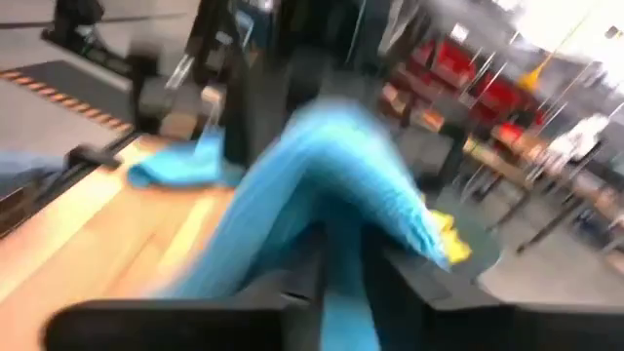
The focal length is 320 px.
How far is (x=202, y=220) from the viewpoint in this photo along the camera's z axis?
44.7 cm

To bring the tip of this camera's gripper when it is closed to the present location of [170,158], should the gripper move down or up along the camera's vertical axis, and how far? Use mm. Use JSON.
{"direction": "up", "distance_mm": 48}

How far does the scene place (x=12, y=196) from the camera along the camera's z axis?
289 millimetres

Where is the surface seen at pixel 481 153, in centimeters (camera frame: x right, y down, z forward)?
(169.9, -23.7, 319.6)

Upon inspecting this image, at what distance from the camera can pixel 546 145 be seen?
326.0 cm

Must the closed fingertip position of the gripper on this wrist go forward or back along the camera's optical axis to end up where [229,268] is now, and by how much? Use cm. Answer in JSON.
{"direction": "back", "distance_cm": 2.1}

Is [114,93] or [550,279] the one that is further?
[550,279]

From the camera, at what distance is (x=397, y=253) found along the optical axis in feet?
0.257

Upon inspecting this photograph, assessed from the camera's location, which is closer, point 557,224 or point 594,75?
point 557,224

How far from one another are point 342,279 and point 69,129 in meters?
1.919

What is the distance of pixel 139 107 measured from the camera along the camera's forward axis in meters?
0.579

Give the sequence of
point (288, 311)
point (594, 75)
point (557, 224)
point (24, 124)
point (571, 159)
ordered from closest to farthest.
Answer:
point (288, 311) → point (24, 124) → point (571, 159) → point (557, 224) → point (594, 75)

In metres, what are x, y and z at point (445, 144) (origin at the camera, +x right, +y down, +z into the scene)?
(0.081, -0.020, 0.194)

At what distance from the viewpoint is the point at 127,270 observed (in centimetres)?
33.6

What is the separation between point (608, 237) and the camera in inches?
165.84

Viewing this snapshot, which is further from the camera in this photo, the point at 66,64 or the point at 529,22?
the point at 529,22

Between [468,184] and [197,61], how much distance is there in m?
3.723

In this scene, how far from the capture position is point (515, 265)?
3.165m

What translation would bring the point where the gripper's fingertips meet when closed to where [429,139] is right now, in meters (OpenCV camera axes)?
(0.061, -0.041, 0.086)

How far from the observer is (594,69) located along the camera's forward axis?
12.478 ft

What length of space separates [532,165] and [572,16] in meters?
2.037

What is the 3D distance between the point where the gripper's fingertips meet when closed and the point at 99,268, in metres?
0.325

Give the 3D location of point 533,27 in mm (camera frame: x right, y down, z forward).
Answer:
(2750, -1866, 3914)

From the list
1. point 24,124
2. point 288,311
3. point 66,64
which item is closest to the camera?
point 288,311

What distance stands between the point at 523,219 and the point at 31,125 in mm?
4312

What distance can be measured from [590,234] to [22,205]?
5809mm

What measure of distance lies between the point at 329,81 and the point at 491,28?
15.601ft
